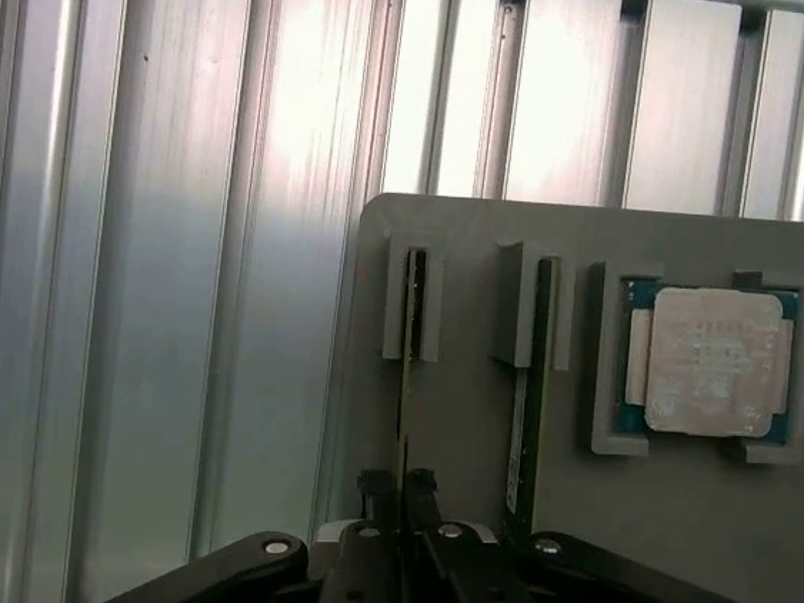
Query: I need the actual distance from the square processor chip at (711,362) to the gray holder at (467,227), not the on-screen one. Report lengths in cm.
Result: 8 centimetres
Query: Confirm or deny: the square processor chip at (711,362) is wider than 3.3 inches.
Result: No
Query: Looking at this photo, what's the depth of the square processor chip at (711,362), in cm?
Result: 16 centimetres
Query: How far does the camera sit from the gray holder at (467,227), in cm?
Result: 18 centimetres
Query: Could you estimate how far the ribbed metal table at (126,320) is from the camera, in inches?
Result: 7 inches
